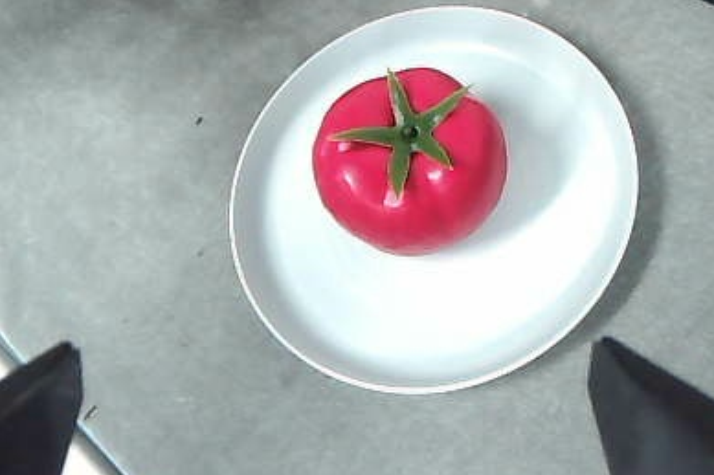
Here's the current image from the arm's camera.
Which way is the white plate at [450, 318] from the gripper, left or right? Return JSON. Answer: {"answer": "right"}
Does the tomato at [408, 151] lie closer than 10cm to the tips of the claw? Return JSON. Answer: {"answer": false}
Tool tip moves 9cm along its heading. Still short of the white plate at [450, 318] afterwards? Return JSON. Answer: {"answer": true}
